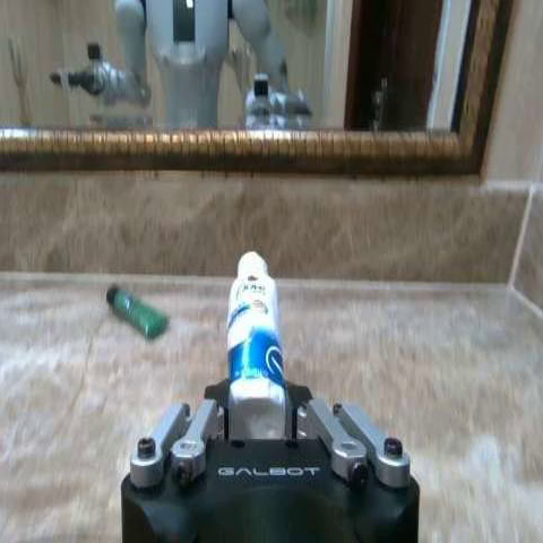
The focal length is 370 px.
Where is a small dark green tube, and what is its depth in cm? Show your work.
Position in the image: (135, 311)
Edges: (106, 293), (164, 332)
Apparent size = √((164 − 106)² + (332 − 293)²) = 70 px
True size ≈ 10.0 cm
Distance = focal length × true size ÷ apparent size = 370 × 10.0 ÷ 70 = 52.9 cm
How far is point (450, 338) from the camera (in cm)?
47.6
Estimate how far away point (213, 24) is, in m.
1.253
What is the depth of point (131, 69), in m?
1.391
